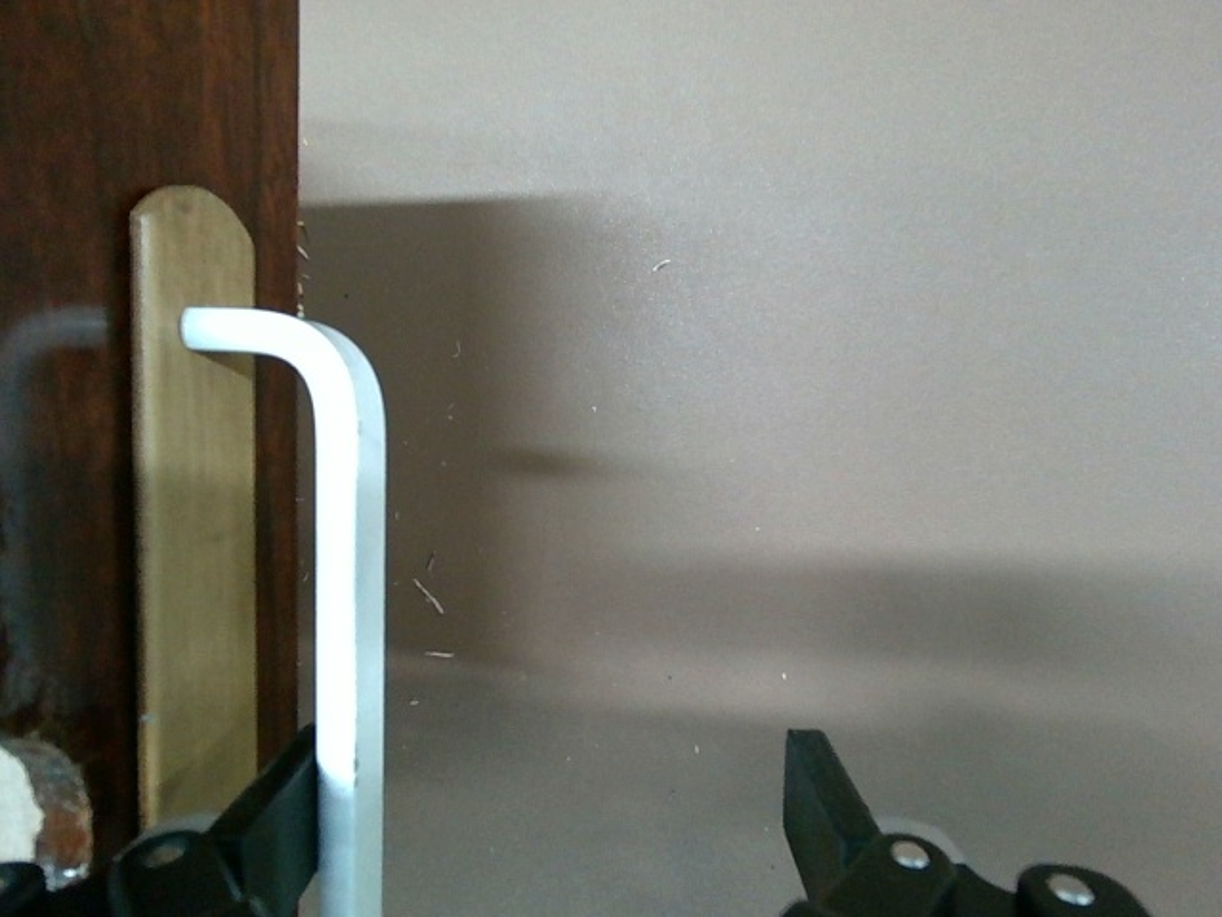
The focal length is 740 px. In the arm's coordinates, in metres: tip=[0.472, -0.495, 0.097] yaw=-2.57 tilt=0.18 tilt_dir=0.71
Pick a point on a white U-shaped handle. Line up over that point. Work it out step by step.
White U-shaped handle: pixel (340, 383)
Spot straight below the gripper: (642, 604)
Error right in the picture ≈ -0.028 m
Error up in the picture ≈ 0.081 m
Picture right, in the arm's axes = (cos(yaw), sin(yaw)) = (cos(-2.57), sin(-2.57)) = (-0.841, -0.541)
Picture up, in the arm's axes = (-sin(yaw), cos(yaw)) = (0.541, -0.841)
Move = error right × picture right + error up × picture up = -0.028 × (-0.841, -0.541) + 0.081 × (0.541, -0.841) = (0.067, -0.053) m
Goal = tip + move = (0.472, -0.495) + (0.067, -0.053) = (0.539, -0.548) m
Distance to move = √(0.067² + (-0.053)²) = 0.085 m
Lined up before moving (within 0.02 m)? 0.085 ≥ 0.02, so no
